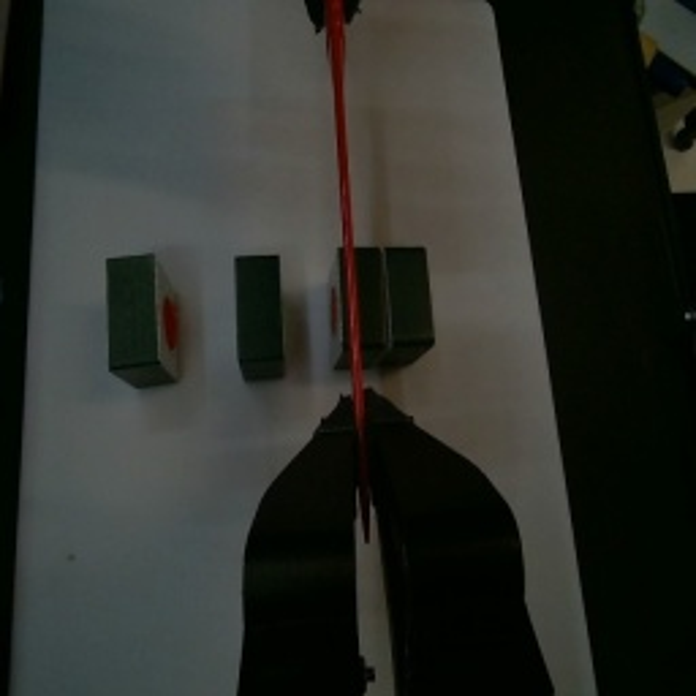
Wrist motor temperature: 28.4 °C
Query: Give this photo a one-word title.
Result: Blocks
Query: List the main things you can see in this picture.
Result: Green blocks, red stick, black gripper, white surface
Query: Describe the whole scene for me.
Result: A black gripper reaches in over a pale board in dim light, with a long, thin red object running between its jaws. Several dark green blocks with pale sides stand in a row ahead of it, and red marks show on some of the sides. The area around the board is mostly dark.
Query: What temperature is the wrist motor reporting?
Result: The wrist motor is reporting 28.4 °C.
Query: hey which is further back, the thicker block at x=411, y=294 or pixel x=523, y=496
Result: pixel x=523, y=496
